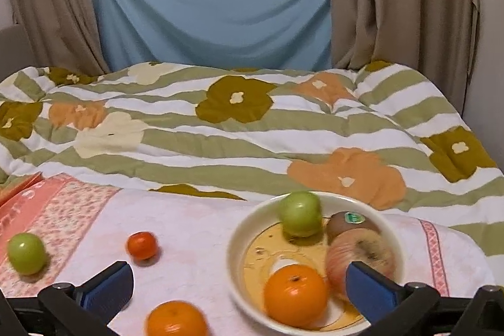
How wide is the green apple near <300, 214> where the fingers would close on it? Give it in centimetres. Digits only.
5.0

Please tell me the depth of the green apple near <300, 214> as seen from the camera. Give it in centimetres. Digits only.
37.8

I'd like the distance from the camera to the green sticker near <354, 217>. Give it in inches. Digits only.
14.5

